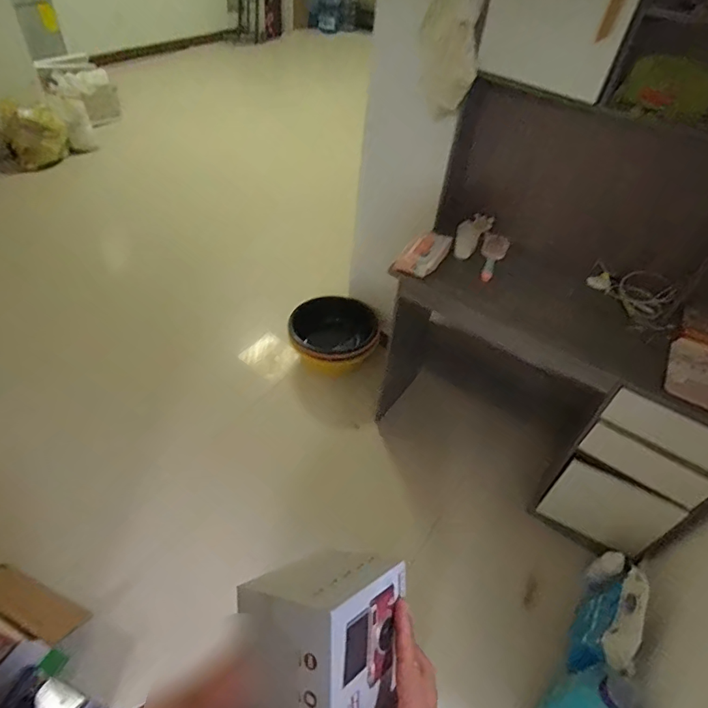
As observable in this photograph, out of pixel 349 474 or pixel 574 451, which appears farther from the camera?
pixel 349 474

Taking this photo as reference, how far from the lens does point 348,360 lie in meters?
1.805

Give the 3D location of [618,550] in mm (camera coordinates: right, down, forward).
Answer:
(744, 554, 1302)

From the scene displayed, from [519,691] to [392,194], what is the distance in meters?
1.647

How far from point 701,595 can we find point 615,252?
875mm

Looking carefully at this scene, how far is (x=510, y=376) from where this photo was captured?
1.458 meters

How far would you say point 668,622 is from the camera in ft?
3.606

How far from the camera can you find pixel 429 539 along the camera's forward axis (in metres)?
1.436

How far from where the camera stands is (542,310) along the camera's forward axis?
4.755ft

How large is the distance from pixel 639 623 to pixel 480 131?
4.193 ft

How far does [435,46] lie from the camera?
118.7cm

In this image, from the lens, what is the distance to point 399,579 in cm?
37.3

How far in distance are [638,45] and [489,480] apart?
1.164 m

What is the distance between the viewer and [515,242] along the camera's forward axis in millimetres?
1400

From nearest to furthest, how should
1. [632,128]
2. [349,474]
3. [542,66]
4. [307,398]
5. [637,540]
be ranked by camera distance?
[542,66]
[632,128]
[637,540]
[349,474]
[307,398]

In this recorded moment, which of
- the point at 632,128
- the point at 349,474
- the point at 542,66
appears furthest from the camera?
the point at 349,474

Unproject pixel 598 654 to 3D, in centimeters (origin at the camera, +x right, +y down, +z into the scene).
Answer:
(59.4, 72.9, 112.2)

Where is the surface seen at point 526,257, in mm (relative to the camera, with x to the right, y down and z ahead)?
(526, -296, 1412)

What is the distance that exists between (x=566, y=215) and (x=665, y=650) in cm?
111.5

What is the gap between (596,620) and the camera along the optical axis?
1208 mm

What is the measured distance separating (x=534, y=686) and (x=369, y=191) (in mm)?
1664

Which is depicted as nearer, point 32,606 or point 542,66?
point 542,66

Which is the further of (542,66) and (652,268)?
(652,268)
